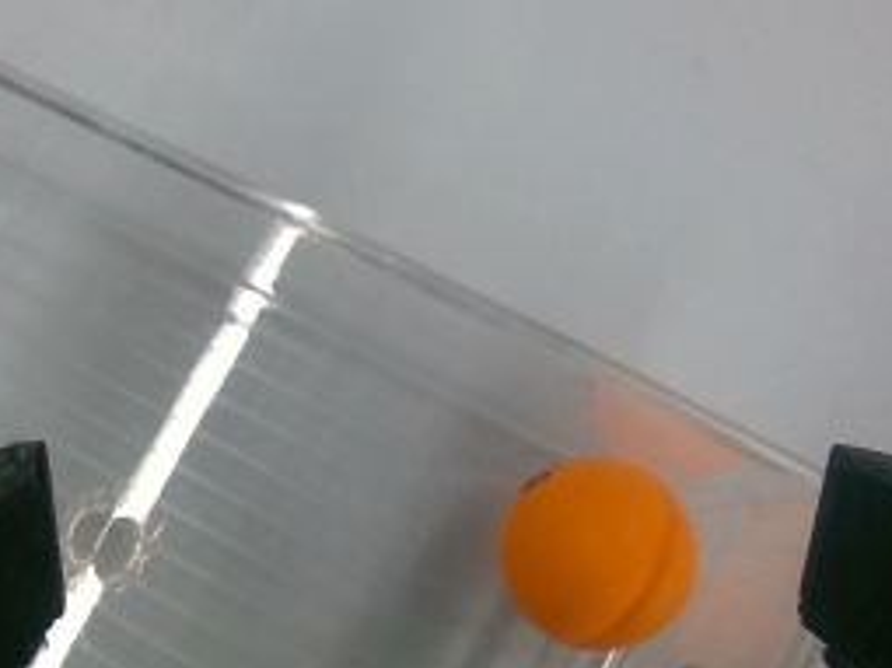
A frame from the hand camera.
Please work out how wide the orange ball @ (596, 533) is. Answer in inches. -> Somewhere near 1.5 inches.
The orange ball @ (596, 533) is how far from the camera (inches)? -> Roughly 5.8 inches from the viewpoint.
